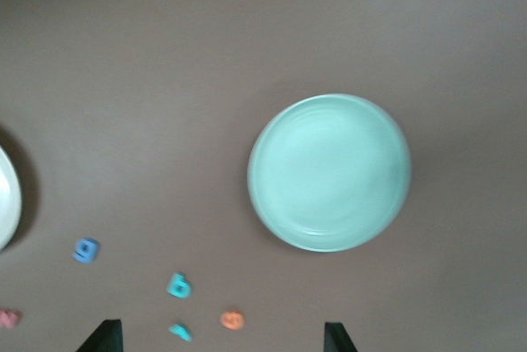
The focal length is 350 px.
Input: Moving forward 700 mm along where it's aimed, does the hand stay short of the green plate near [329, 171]?
Output: no
Input: How far is the green plate laterally from where the fingertips are, in mm? Leave out the unit. Use signs: + is right.
Output: +118
